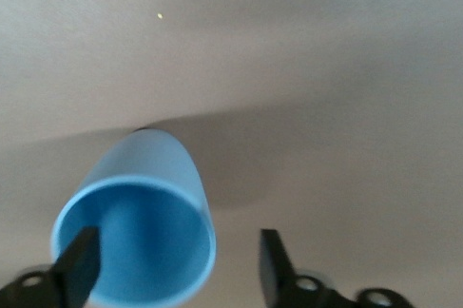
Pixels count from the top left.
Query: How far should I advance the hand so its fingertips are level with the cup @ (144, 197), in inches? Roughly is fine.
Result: 4in
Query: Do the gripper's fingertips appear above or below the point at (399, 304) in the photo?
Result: above
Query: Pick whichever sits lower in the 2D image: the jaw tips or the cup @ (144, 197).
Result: the jaw tips
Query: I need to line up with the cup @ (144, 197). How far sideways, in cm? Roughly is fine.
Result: 3cm left
